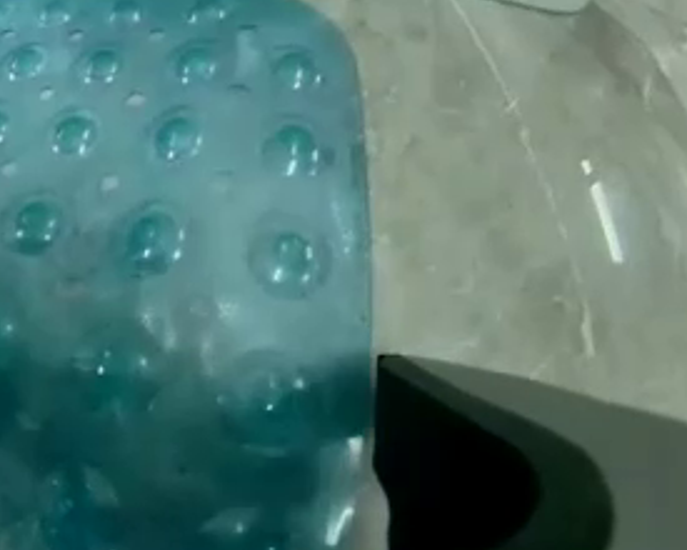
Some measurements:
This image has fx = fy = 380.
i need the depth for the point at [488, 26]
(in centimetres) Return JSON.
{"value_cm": 20.5}
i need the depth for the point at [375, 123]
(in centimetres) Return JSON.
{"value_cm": 15.9}
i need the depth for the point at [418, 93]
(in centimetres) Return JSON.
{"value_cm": 17.2}
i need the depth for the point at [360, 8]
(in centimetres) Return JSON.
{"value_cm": 17.9}
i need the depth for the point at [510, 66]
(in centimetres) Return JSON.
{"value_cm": 19.9}
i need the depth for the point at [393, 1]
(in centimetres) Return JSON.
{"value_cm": 18.9}
